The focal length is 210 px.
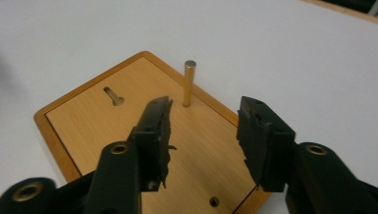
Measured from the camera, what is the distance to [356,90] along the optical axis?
0.665 ft

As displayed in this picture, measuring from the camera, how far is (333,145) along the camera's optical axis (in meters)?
0.170

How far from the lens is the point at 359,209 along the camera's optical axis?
0.157 ft

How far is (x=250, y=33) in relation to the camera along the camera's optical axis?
0.878ft

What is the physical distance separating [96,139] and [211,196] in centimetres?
9.2

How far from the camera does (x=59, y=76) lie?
0.236 metres

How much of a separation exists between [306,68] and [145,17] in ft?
0.726

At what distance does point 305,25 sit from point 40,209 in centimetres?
31.7

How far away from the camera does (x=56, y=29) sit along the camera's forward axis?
0.296 meters

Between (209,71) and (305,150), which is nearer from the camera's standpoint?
(305,150)

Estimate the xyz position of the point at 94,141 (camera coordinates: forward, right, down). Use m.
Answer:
(0.157, -0.070, 0.026)

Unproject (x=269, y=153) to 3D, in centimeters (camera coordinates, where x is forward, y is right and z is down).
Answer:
(7.4, 2.8, 1.6)

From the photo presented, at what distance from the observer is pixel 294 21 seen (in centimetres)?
28.0

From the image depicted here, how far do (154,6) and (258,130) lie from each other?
0.304 m

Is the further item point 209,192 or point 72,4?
point 72,4

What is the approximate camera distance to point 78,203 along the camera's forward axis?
2.53 inches

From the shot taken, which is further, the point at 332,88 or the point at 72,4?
the point at 72,4

